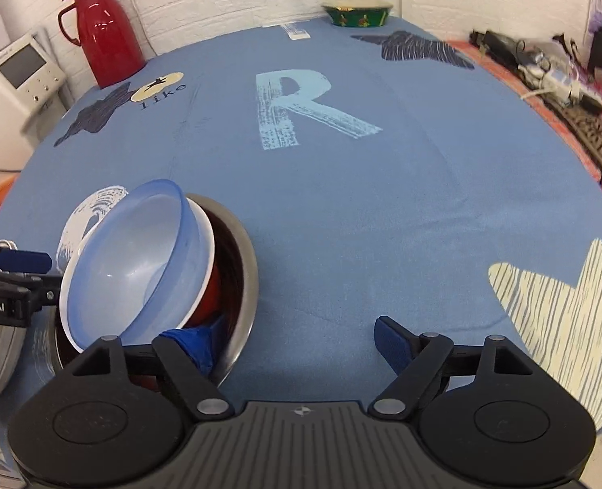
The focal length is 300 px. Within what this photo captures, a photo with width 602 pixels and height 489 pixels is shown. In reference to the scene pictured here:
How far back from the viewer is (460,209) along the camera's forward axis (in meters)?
0.20

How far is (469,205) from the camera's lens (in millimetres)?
206

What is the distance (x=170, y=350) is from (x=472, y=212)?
21.6 cm

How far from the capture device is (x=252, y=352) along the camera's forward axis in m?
0.17

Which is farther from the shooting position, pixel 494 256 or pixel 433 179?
pixel 433 179

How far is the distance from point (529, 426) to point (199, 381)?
7.6 centimetres

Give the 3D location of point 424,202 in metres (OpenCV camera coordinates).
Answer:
(0.093, -0.032, 0.212)

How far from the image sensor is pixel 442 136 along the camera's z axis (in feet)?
0.84

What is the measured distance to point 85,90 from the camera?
63.0cm

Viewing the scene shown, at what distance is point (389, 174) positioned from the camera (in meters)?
0.23

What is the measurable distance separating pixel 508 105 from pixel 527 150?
10.2 cm

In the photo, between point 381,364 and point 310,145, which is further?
point 310,145

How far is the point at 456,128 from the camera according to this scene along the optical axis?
0.26 meters

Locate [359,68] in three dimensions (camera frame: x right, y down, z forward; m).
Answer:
(0.082, -0.246, 0.365)

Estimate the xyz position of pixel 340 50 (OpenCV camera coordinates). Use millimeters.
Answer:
(65, -320, 421)

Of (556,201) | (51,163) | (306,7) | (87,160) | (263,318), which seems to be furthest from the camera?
(306,7)

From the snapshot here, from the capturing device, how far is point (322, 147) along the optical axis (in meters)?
0.26

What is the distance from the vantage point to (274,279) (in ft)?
0.63

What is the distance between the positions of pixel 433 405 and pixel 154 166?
0.32 metres

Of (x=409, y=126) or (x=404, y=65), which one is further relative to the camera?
(x=404, y=65)

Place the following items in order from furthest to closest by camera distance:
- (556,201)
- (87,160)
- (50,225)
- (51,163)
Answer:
(51,163), (87,160), (50,225), (556,201)

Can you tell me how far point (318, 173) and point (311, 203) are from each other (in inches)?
1.33

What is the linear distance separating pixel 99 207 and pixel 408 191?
0.30m
